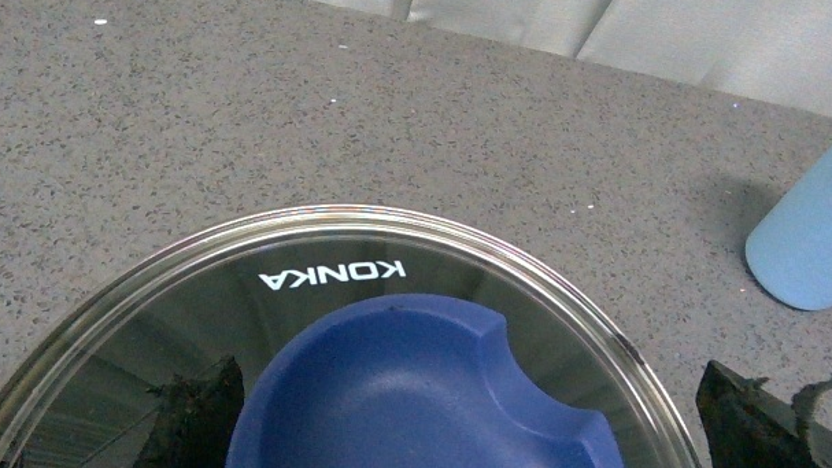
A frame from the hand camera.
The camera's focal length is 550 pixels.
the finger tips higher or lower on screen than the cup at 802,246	Lower.
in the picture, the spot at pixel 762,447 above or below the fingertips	Below.
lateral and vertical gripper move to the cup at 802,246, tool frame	7in to the right; 2in down.
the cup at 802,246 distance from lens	11in.
